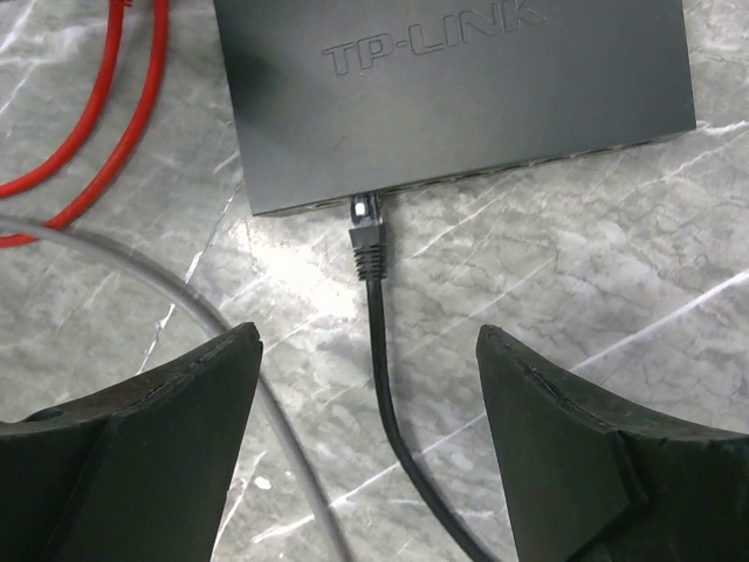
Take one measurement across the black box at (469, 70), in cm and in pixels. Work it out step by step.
Physical size ≈ 15.7 cm
Opposite edges: (234, 108), (685, 36)
Size in pixels = √((685 − 234)² + (108 − 36)²) = 457 px
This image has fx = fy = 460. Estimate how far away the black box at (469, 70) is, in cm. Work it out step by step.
Depth = focal length × physical size / size in pixels = 460 × 15.7 / 457 = 15.8 cm
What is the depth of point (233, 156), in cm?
20.9
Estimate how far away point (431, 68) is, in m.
0.16
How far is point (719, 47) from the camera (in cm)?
16.3
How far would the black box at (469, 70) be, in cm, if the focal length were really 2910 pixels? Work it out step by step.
Depth = focal length × physical size / size in pixels = 2910 × 15.7 / 457 = 100.0 cm
